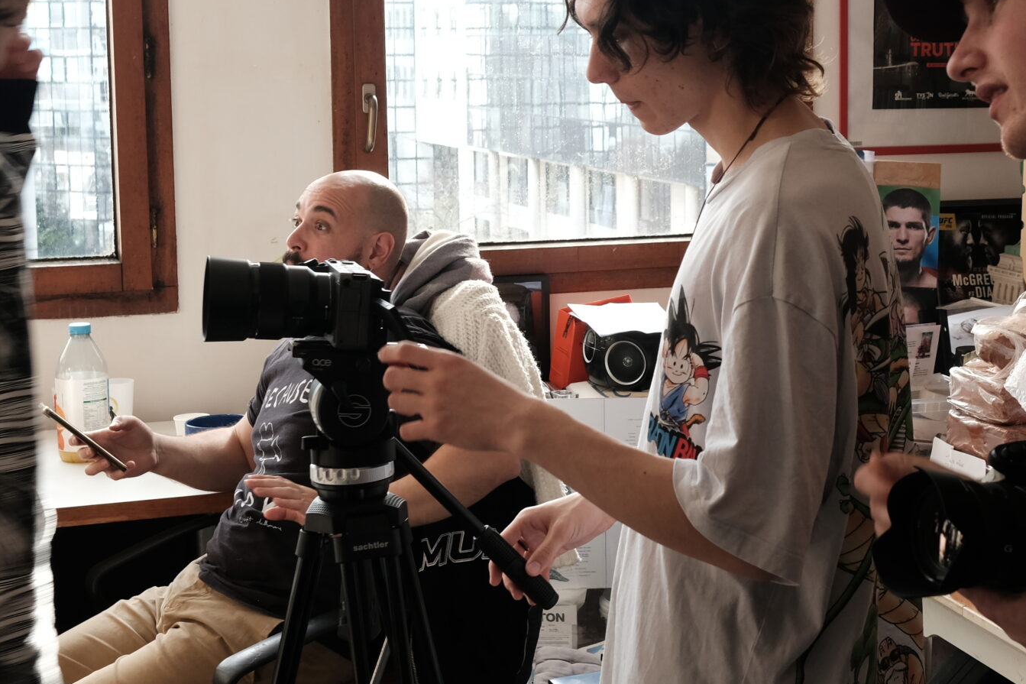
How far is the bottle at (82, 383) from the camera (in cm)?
363.4
